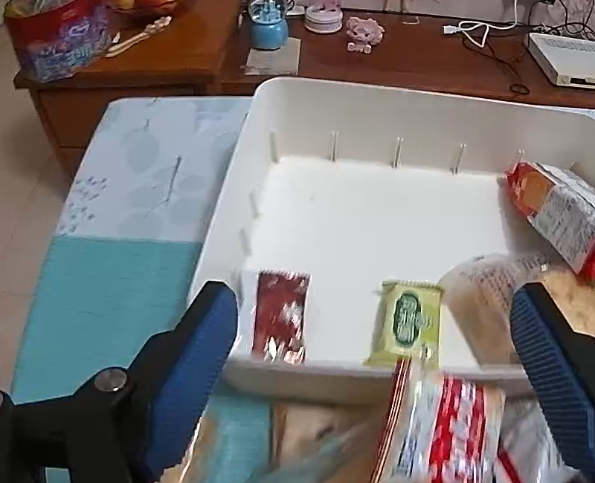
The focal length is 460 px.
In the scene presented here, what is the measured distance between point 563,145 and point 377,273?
21.6 centimetres

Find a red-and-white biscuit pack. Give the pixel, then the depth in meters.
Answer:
(576, 222), 0.286 meters

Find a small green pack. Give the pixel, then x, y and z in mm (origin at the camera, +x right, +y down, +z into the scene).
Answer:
[409, 322], at (77, 59, 313)

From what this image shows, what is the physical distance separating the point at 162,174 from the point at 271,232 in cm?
12.8

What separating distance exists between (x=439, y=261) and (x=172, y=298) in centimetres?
21.6

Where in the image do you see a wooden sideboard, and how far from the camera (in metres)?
(409, 62), 1.053 metres

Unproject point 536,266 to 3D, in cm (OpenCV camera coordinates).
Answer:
(17.0, 2.2, 29.8)

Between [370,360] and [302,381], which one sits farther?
[370,360]

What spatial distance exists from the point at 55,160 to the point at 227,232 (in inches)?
52.02

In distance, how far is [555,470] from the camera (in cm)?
20.8

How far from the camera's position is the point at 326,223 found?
389 millimetres

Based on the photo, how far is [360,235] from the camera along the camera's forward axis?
1.252 ft

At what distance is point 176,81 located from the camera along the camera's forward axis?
851 millimetres

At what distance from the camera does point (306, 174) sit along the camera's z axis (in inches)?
16.54

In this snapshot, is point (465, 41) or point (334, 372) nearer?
point (334, 372)

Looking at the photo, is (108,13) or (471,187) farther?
(108,13)

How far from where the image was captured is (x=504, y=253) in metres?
0.36

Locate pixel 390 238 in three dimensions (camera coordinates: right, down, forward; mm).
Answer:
(78, -2, 378)

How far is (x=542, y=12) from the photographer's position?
1143mm

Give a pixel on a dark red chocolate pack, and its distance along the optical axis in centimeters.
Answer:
[282,316], 32.9 centimeters

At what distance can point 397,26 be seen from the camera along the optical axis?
116.5 centimetres

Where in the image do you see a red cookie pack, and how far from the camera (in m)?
(446, 434), 0.203 m

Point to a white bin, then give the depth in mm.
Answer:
[439, 114], 371 mm
